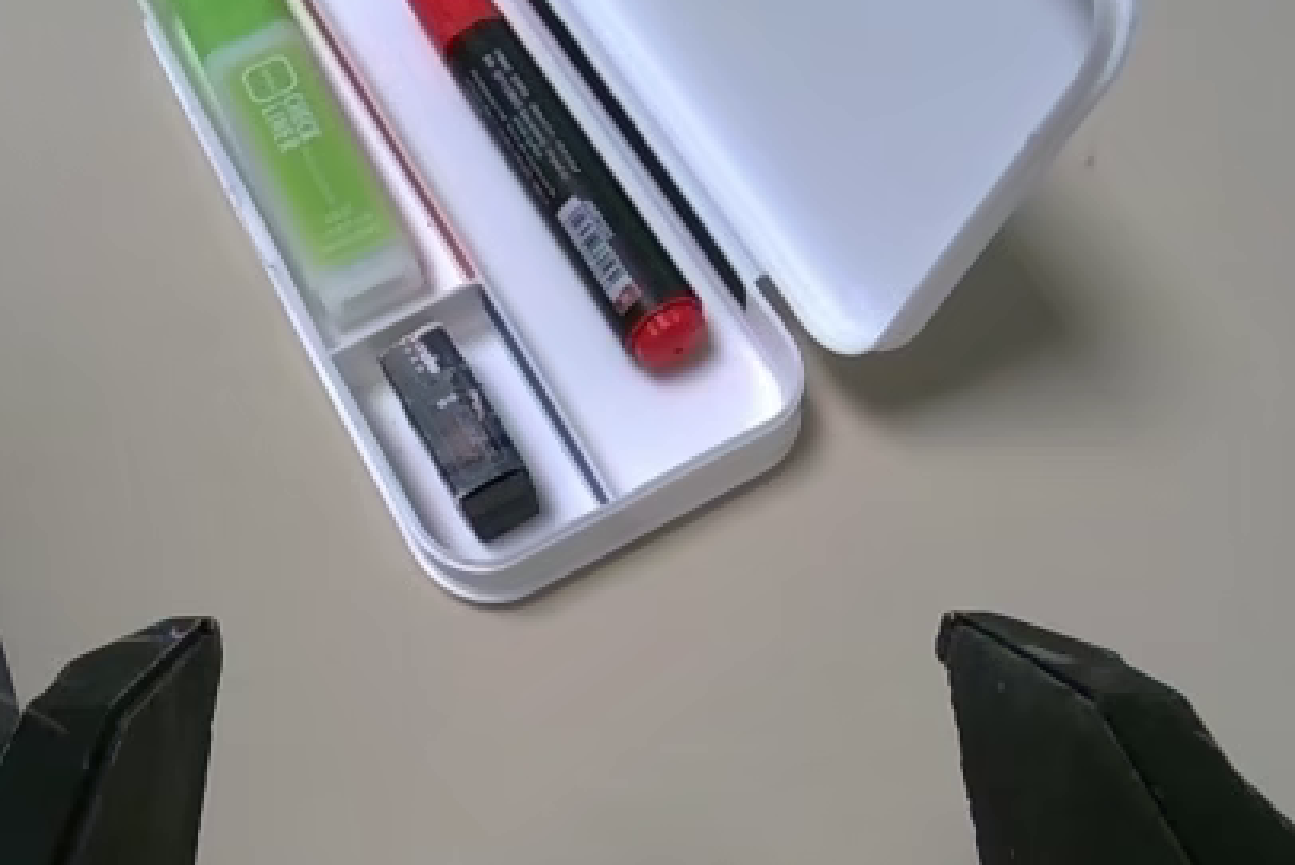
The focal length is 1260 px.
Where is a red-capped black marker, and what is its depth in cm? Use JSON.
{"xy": [649, 301], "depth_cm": 25.2}
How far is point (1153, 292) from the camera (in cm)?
25.8
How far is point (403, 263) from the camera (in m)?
0.27
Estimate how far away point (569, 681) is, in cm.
24.2
